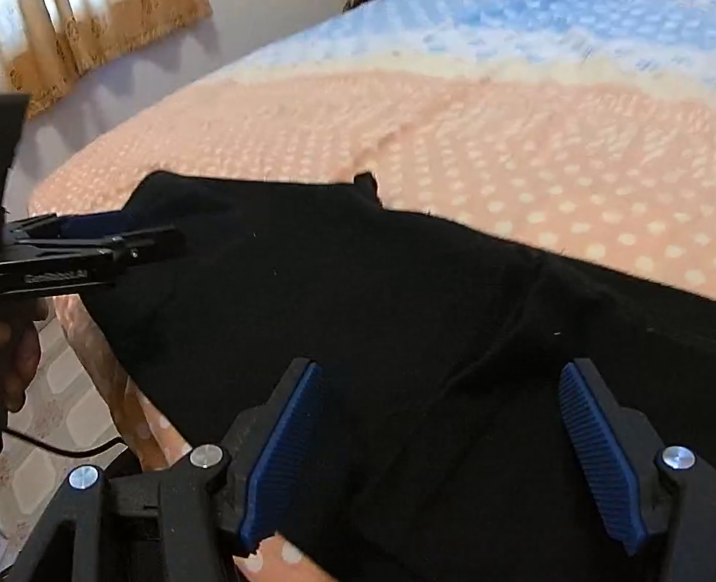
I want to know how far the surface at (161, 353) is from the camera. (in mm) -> 229 millimetres
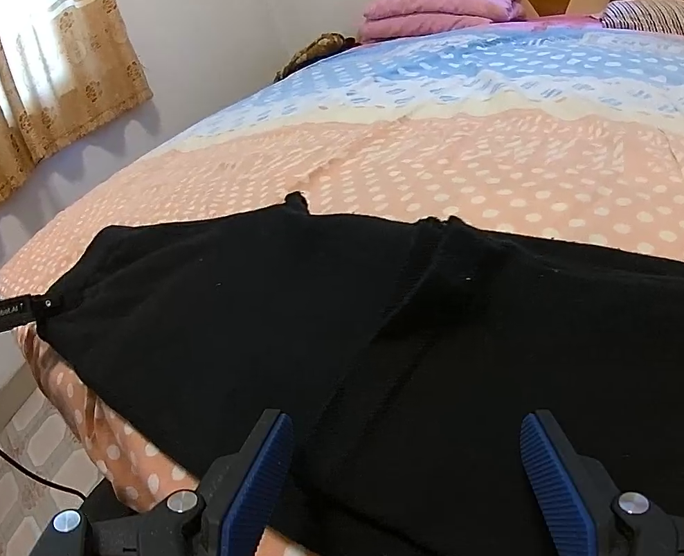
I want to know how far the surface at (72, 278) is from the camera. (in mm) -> 347 millimetres
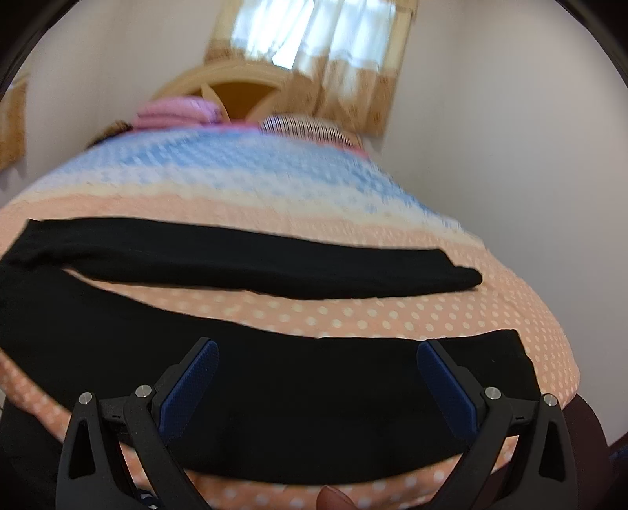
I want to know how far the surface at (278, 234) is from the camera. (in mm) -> 358 millimetres
